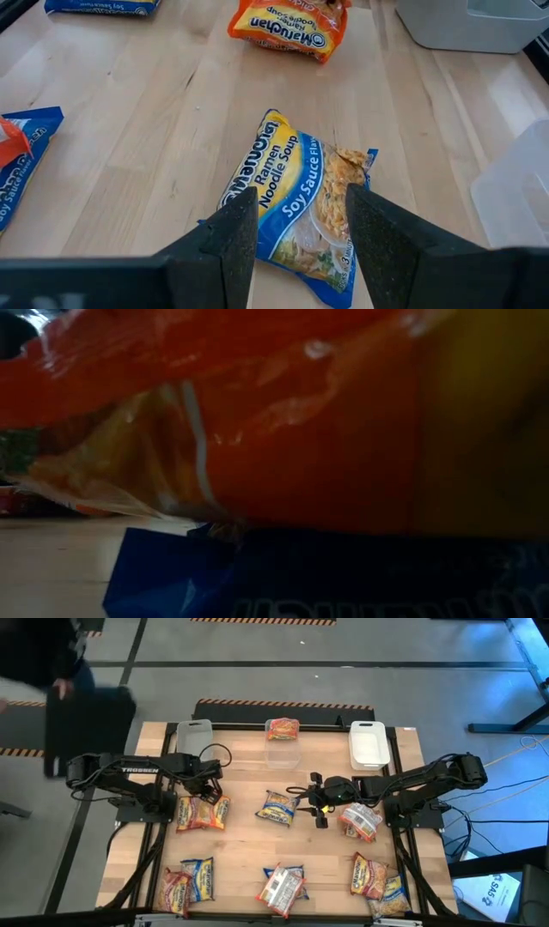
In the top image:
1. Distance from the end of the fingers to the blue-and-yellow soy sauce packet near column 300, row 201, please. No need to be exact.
From the end effector fingertips to the blue-and-yellow soy sauce packet near column 300, row 201 it is 4 in.
